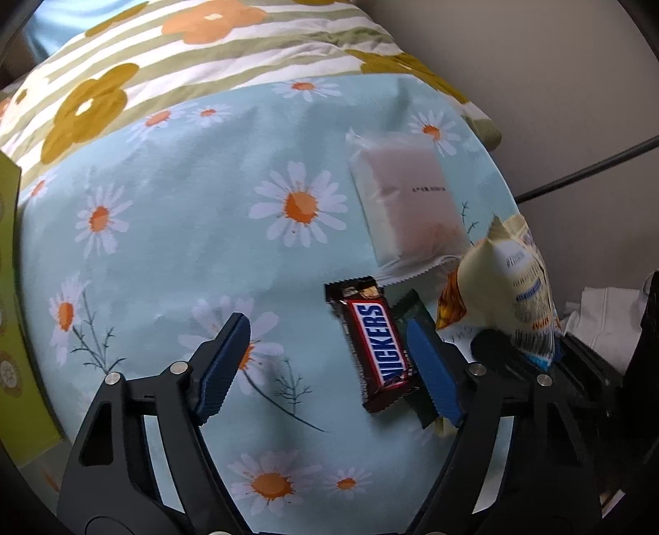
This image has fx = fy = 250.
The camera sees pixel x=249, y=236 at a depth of 133 mm.
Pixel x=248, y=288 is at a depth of 127 mm.
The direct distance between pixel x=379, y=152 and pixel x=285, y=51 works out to 444 mm.
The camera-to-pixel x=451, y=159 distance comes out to 182 mm.
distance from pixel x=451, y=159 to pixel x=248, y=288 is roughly 181 mm
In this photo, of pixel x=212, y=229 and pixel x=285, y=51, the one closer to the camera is pixel x=212, y=229.
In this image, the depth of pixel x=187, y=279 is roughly 119 mm.
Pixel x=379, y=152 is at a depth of 134 mm.
